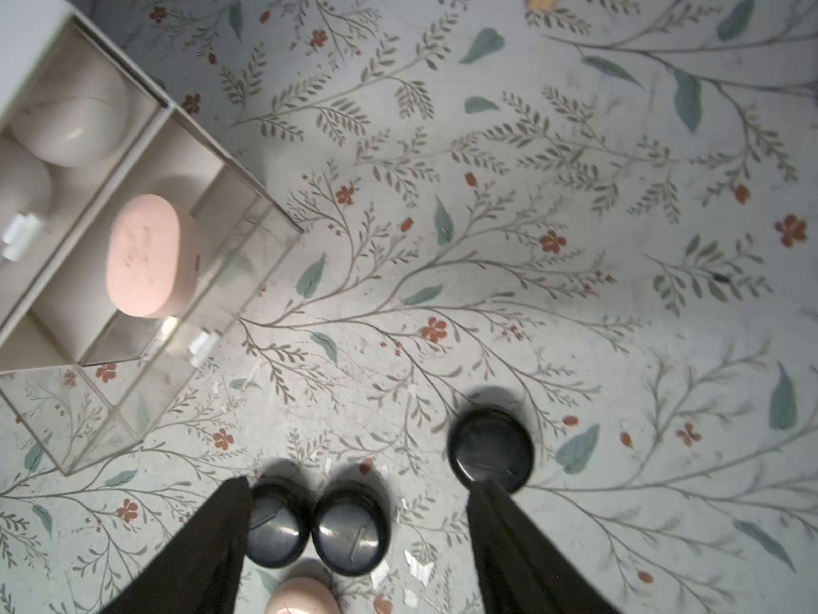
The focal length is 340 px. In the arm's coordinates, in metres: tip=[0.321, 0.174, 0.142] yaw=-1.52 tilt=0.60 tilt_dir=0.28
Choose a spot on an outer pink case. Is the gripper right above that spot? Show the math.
Outer pink case: pixel (154, 250)
Where the gripper would land: (395, 409)
Offset right in the picture: about -0.115 m
Offset up in the picture: about 0.082 m
Picture right, in the arm's axes = (cos(yaw), sin(yaw)) = (cos(-1.52), sin(-1.52)) = (0.051, -0.999)
Picture up, in the arm's axes = (-sin(yaw), cos(yaw)) = (0.999, 0.051)
Move = offset right * picture right + offset up * picture up = -0.115 * (0.051, -0.999) + 0.082 * (0.999, 0.051) = (0.076, 0.119) m
Target = tip + move = (0.321, 0.174) + (0.076, 0.119) = (0.397, 0.293) m
Distance to move = sqrt(0.076^2 + 0.119^2) = 0.141 m
Lined up (within 0.02 m)? 0.141 >= 0.02, so no
